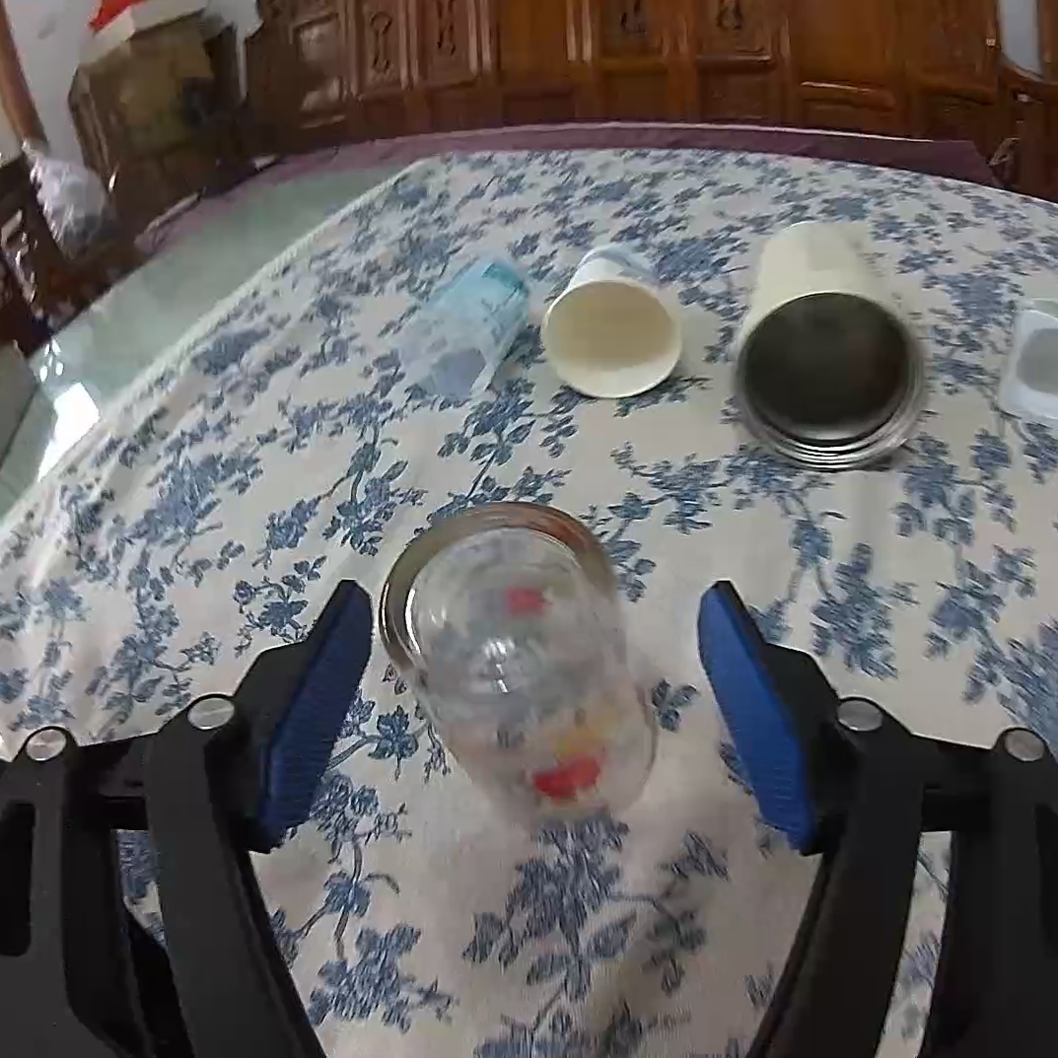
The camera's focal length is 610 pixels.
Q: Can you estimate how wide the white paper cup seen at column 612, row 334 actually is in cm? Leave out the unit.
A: 7.1
